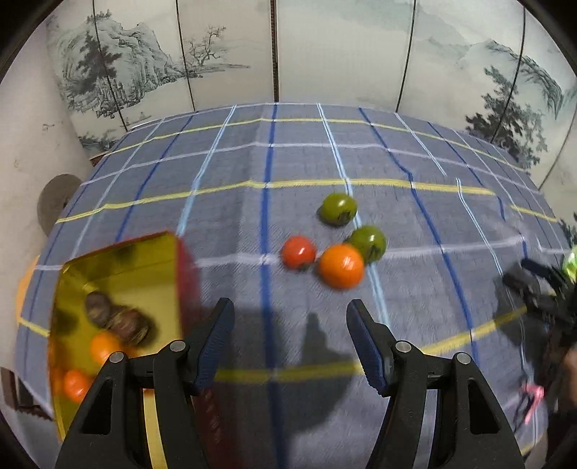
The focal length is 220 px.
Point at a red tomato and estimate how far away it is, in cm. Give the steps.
Position in the image: (298, 251)
Edge pixels: (291, 269), (306, 237)
Apparent size = √((306 - 291)² + (269 - 237)²) = 35 px
Actual size ≈ 3.2 cm
Depth = focal length · actual size / apparent size = 220 · 3.2 / 35 = 20.1 cm
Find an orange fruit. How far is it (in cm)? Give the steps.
Position in the image: (341, 266)
Edge pixels: (322, 253), (361, 280)
Apparent size = √((361 - 322)² + (280 - 253)²) = 47 px
Actual size ≈ 3.9 cm
Depth = focal length · actual size / apparent size = 220 · 3.9 / 47 = 18.3 cm
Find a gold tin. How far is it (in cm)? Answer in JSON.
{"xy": [119, 267], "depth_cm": 19.0}
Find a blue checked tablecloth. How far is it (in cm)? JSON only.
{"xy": [415, 165], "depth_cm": 31.7}
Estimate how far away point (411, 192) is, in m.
0.274
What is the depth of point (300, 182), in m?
0.281
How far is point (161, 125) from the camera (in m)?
0.438
